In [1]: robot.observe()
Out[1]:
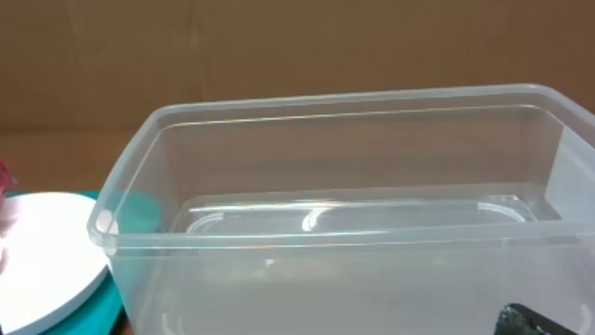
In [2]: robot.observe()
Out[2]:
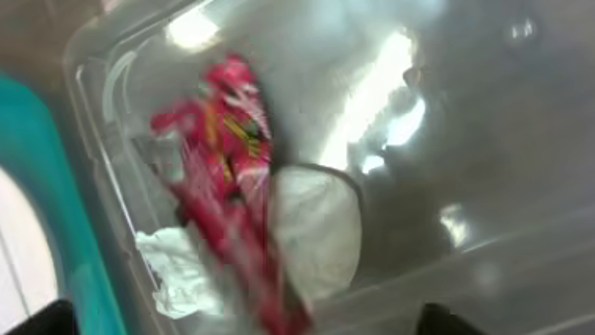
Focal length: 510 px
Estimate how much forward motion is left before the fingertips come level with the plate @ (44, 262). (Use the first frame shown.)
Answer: 26.7 centimetres
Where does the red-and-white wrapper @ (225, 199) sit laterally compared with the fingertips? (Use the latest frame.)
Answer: Left 0.9 centimetres
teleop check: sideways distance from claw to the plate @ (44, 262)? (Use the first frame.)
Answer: Left 16.6 centimetres
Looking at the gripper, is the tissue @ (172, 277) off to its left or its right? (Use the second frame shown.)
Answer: Left
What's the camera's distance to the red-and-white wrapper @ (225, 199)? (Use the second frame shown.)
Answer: 23.3 centimetres
